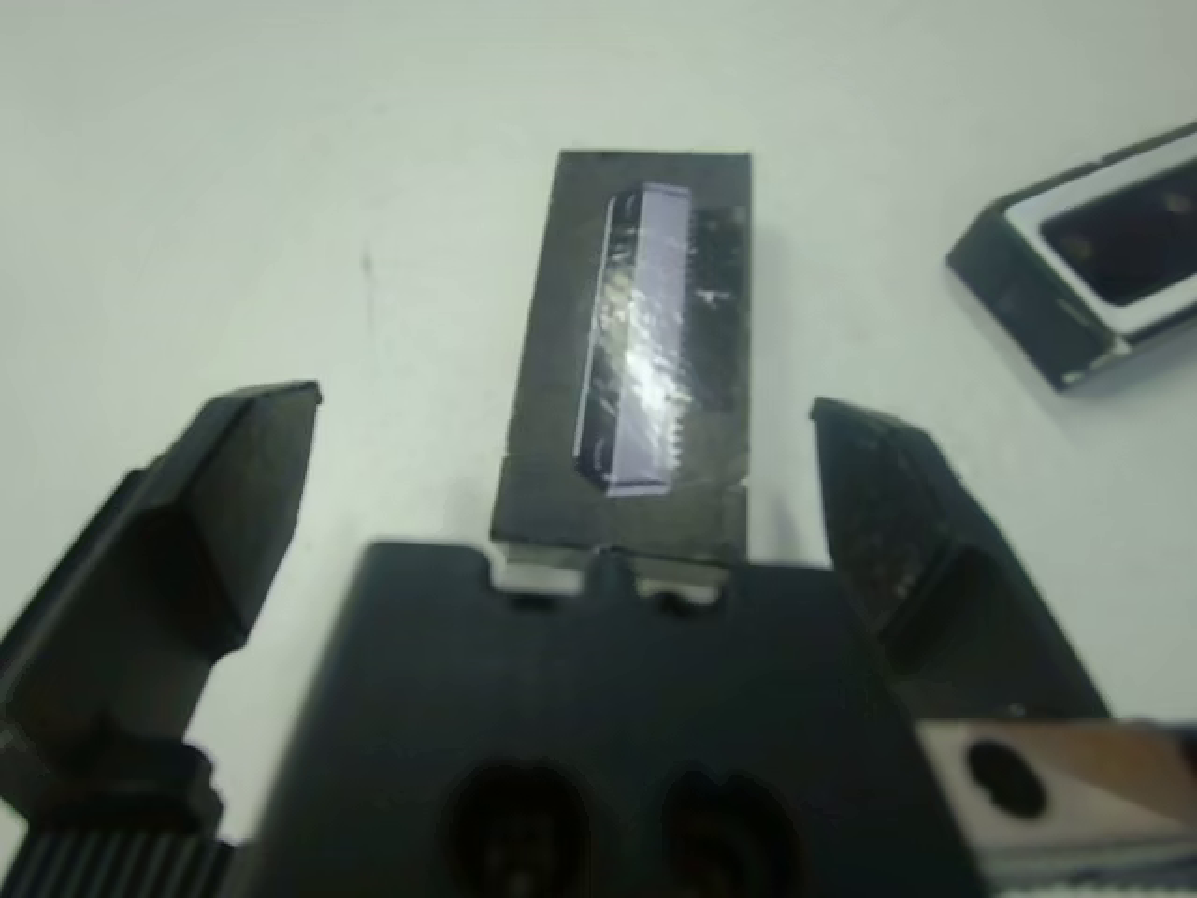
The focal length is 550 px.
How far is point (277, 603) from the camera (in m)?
0.14
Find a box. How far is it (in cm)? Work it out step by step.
Position in the image: (625, 459)
Edge pixels: (523, 363), (749, 369)
Apparent span = √((749 − 523)² + (369 − 363)²) = 226 px
Real span ≈ 5.0 cm
Distance = focal length × real span / apparent span = 550 × 5.0 / 226 = 12.2 cm
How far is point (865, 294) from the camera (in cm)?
15.5
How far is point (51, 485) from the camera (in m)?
0.16
